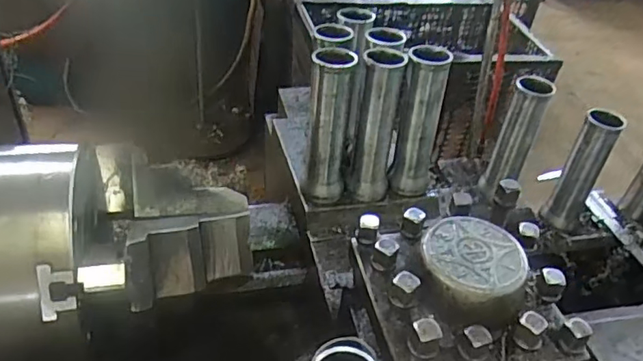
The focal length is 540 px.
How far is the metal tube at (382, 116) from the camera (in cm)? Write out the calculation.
Edges: (387, 48), (361, 202)
Actual span ≈ 19.5 cm
Span in the image = √((387 - 361)² + (202 - 48)²) = 156 px
Depth = focal length × actual span / span in the image = 540 × 19.5 / 156 = 67.5 cm
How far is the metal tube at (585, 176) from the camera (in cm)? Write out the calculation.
Edges: (610, 110), (552, 227)
Actual span ≈ 19.0 cm
Span in the image = √((610 - 552)² + (227 - 110)²) = 131 px
Depth = focal length × actual span / span in the image = 540 × 19.0 / 131 = 78.3 cm
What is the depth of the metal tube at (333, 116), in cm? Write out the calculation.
Edges: (335, 47), (325, 204)
Actual span ≈ 19.2 cm
Span in the image = √((335 - 325)² + (204 - 47)²) = 157 px
Depth = focal length × actual span / span in the image = 540 × 19.2 / 157 = 66.0 cm
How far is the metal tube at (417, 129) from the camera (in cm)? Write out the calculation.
Edges: (432, 45), (408, 196)
Actual span ≈ 19.4 cm
Span in the image = √((432 - 408)² + (196 - 45)²) = 153 px
Depth = focal length × actual span / span in the image = 540 × 19.4 / 153 = 68.5 cm
